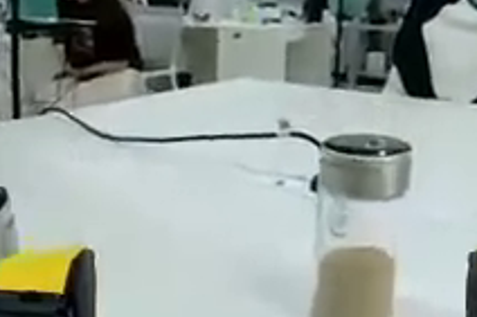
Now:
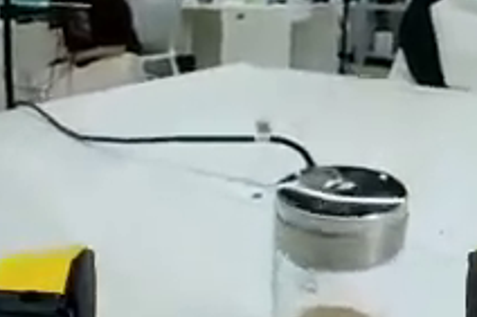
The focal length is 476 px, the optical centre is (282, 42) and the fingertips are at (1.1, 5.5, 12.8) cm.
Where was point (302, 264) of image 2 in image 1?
[336, 195]
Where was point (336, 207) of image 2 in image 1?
[371, 155]
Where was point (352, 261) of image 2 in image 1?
[374, 193]
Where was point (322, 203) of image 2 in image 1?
[361, 153]
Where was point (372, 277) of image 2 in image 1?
[389, 210]
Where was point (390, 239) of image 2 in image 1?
[401, 177]
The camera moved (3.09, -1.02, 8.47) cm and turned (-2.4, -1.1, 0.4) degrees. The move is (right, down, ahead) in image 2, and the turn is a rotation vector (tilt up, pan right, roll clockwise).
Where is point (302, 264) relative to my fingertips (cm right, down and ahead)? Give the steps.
Match in image 1: (336, 195)
Lens distortion: too large to triangulate
Estimated depth: about 16.5 cm
Right of the camera: about 0.8 cm
Down from the camera: about 8.4 cm
From the fingertips = (right, down, depth) - fingertips = (0.8, 8.4, 16.5) - (1.1, 5.5, 12.8) = (-0.3, 2.9, 3.7) cm
Is that point where the fingertips would close? no
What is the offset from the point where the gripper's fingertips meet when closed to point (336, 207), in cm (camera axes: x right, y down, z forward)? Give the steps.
Match in image 1: (371, 155)
Lens distortion: small
Corrected for the turn = (371, 155) rotated by (2.4, 1.1, -0.4) degrees = (380, 134)
Disparity in y = 134 - 207 = -73 px
Pixels from centre = 134 - 42 = 92 px
Depth = (focal length * move down - pixels from centre * move ahead) / disparity = (476 * (-1.02) - 92 * 8.47) / (-73) = (-485.52 - 779.24) / (-73) = -1264.76 / (-73) = 17.3 cm
Right of the camera: about 2.1 cm
Down from the camera: about 6.3 cm
From the fingertips = (right, down, depth) - fingertips = (2.1, 6.3, 17.3) - (1.1, 5.5, 12.8) = (1.0, 0.8, 4.5) cm
Is that point where the fingertips would close? no
